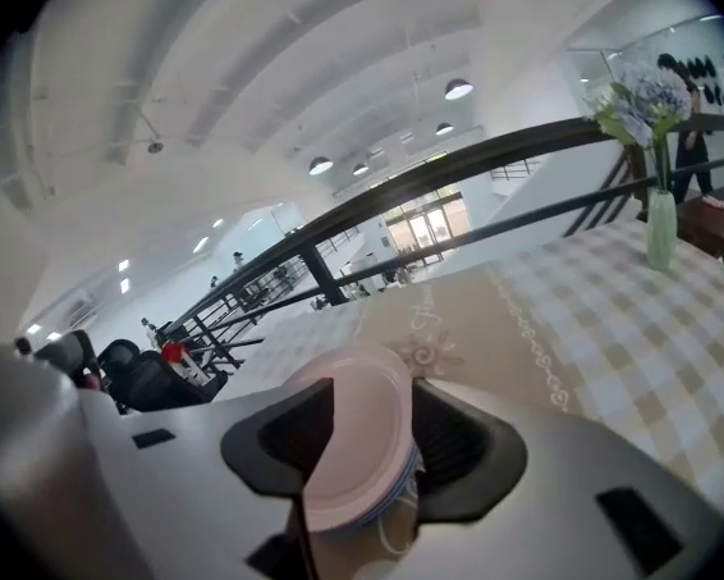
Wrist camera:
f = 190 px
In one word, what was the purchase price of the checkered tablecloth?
Unknown

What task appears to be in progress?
Picking up or placing plates

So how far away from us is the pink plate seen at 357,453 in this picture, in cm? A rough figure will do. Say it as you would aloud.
nineteen centimetres

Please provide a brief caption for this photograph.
Gripper holding plates above a checkered tablecloth

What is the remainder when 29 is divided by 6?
The remainder when 29 is divided by 6 is 5.

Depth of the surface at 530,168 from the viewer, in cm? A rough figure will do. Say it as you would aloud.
three hundred fourteen centimetres

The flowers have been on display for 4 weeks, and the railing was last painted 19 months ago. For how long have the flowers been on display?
4 weeks

